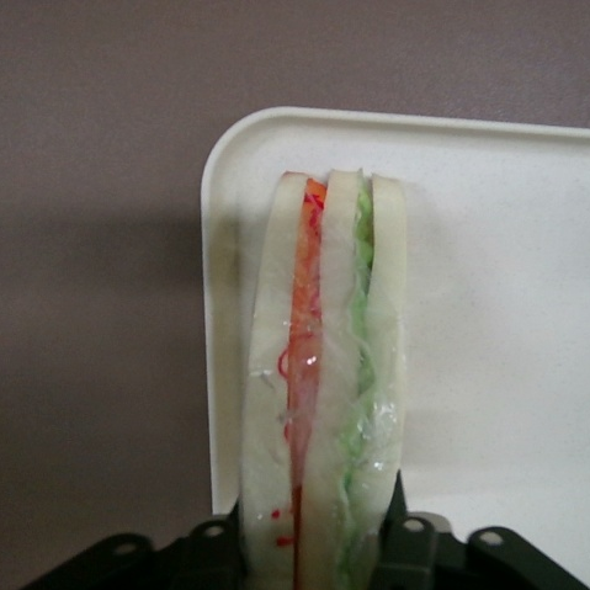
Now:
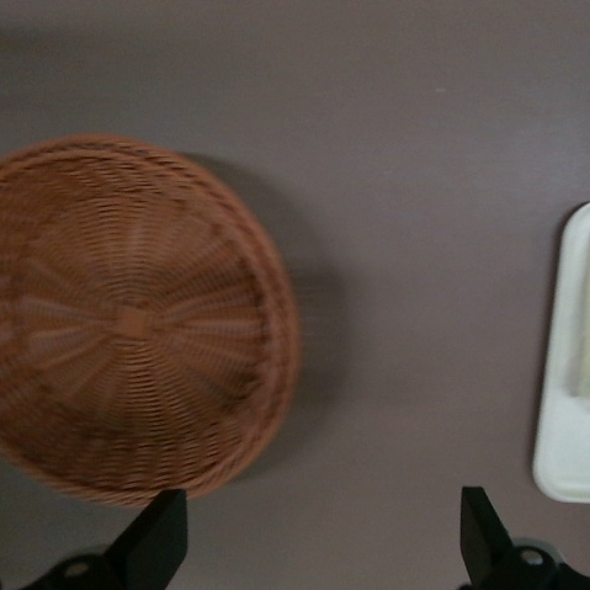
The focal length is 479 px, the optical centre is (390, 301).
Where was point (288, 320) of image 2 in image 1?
out of view
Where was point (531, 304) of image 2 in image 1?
[180, 325]
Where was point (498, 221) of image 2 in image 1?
[86, 159]
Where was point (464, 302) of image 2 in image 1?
[49, 323]
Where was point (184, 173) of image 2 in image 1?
out of view
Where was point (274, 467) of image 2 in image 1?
out of view
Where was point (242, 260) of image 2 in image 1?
out of view
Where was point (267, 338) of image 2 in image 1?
out of view
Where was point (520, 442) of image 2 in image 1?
hidden
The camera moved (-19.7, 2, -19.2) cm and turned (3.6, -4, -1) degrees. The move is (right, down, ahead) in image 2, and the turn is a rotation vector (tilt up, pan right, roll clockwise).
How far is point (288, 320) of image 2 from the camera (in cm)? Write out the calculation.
Match in image 1: out of view, so can't triangulate
Depth ≈ 35.8 cm
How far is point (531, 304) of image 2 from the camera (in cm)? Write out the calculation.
Match in image 1: (180, 325)
Lens distortion: small
Without the rotation = (180, 325) rotated by (-3.6, 4, 1) degrees = (217, 351)
Shift in x = 217 - 531 = -314 px
Pixels from centre = 217 - 390 = -173 px
Depth = (focal length · move right - pixels from centre · move ahead) / shift = (479 · (-19.7) - (-173) · (-19.2)) / (-314) = (-9436.3 - 3321.6) / (-314) = -12757.9 / (-314) = 40.6 cm
